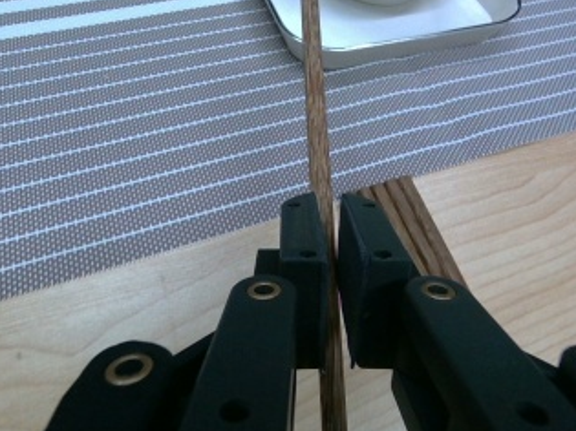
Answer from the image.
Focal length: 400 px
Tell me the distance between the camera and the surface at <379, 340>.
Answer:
Looks like 8.1 cm.
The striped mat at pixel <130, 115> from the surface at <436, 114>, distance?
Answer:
15.9 cm or so.
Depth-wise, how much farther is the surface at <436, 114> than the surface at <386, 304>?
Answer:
13.3 cm, approximately.
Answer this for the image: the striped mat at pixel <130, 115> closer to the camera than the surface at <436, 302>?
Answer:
no
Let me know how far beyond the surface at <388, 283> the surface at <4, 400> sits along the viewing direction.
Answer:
Around 5.9 cm deeper.
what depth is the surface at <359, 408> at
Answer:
Somewhere near 14.3 cm.
